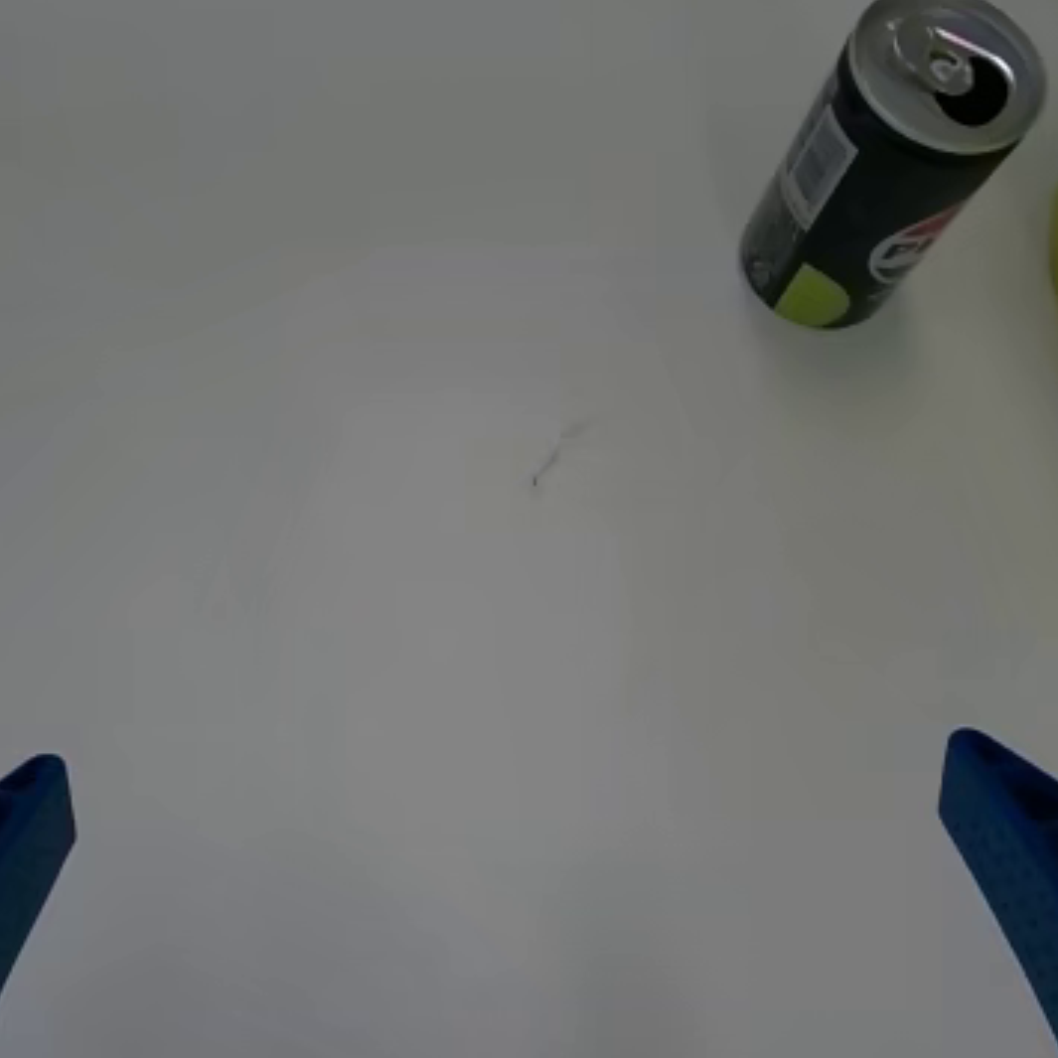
<question>Does the width of the small silver can at (883,168) exceed 10 centimetres?
(A) No
(B) Yes</question>
<answer>A</answer>
<question>Quick question, how long is the small silver can at (883,168)?
(A) 23.6 centimetres
(B) 51.7 centimetres
(C) 113.5 centimetres
(D) 10.8 centimetres</question>
<answer>D</answer>
<question>I want to know how far the small silver can at (883,168) is from the camera.
(A) 20.5 centimetres
(B) 30.2 centimetres</question>
<answer>B</answer>
